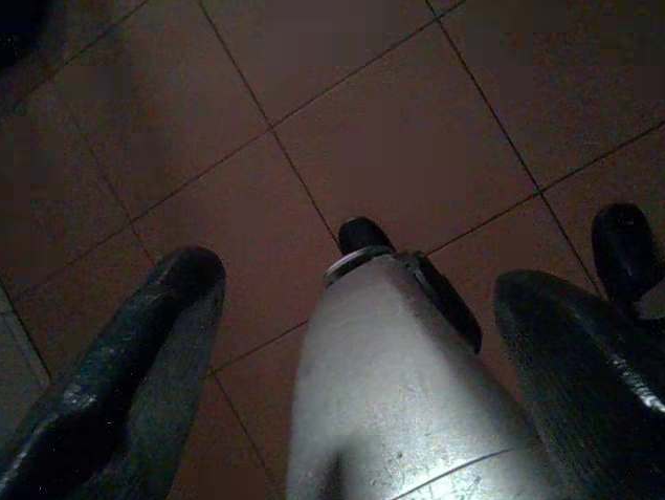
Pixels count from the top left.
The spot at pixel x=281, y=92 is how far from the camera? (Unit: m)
0.638 metres
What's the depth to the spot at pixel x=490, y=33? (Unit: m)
0.571 metres
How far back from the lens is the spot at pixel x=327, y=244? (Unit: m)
0.641 metres
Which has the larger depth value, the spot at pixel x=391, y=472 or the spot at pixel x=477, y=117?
the spot at pixel x=477, y=117
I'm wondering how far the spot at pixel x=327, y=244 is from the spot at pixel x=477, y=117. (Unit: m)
0.276 metres
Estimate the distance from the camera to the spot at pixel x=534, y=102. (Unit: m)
0.566 metres
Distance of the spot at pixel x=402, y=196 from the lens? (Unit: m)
0.614 metres
